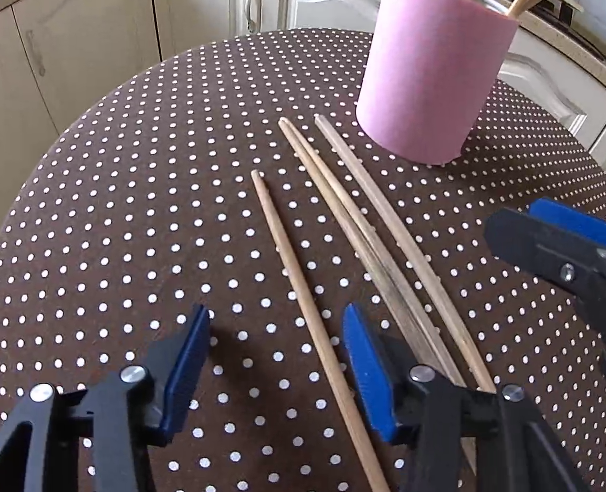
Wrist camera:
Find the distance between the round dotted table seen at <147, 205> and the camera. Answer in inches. 6.0 inches
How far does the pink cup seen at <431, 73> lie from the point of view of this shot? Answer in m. 0.144 meters
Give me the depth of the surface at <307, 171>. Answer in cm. 17.6 centimeters
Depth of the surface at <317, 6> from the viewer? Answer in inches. 21.9 inches
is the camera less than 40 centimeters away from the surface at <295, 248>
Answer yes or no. Yes
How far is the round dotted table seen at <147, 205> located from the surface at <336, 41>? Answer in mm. 262 millimeters
